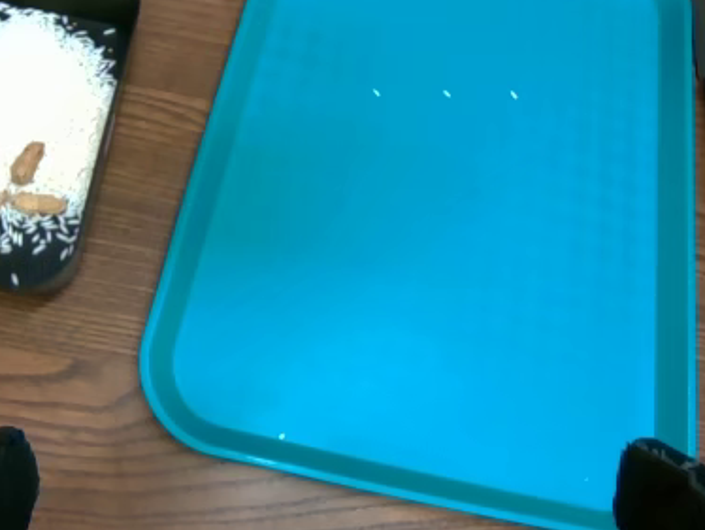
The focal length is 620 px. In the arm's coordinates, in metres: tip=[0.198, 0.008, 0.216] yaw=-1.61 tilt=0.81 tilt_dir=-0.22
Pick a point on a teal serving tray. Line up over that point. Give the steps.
Teal serving tray: pixel (421, 338)
Where the gripper would land: (239, 460)
Error right in the image: about 0.097 m
Error up in the image: about 0.065 m
Image right, in the arm's axes = (cos(yaw), sin(yaw)) = (cos(-1.61), sin(-1.61)) = (-0.039, -0.999)
Image up, in the arm's axes = (-sin(yaw), cos(yaw)) = (0.999, -0.039)
Move = error right * image right + error up * image up = 0.097 * (-0.039, -0.999) + 0.065 * (0.999, -0.039) = (0.061, -0.099) m
Goal = tip + move = (0.198, 0.008) + (0.061, -0.099) = (0.259, -0.091) m
Distance to move = sqrt(0.061^2 + (-0.099)^2) = 0.116 m
Already lined up (within 0.02 m)? 0.116 >= 0.02, so no
